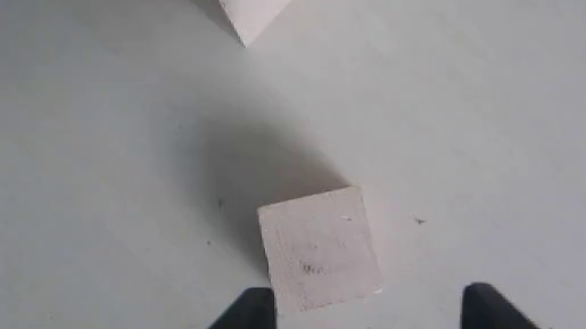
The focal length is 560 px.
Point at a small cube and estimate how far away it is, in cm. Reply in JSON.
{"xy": [316, 236], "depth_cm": 20.1}
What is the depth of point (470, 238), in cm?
24.4
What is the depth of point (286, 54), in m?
0.249
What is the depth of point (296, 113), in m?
0.246
